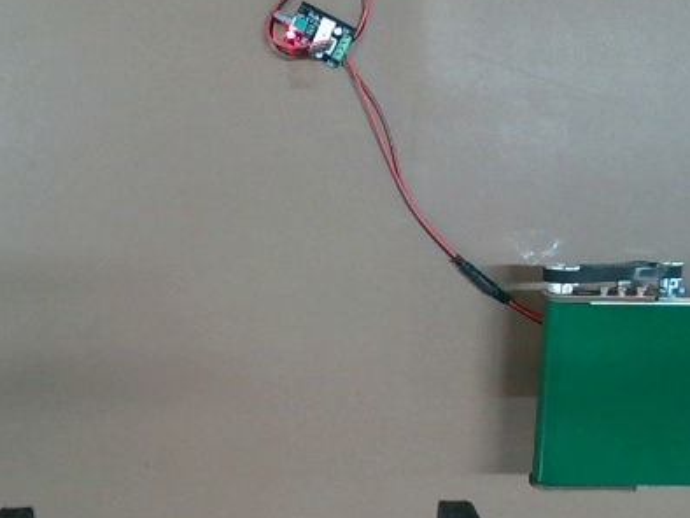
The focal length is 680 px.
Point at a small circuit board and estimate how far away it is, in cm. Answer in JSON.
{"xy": [319, 32], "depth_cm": 53.9}
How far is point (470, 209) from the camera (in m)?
0.571
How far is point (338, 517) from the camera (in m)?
0.611
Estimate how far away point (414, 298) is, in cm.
58.2
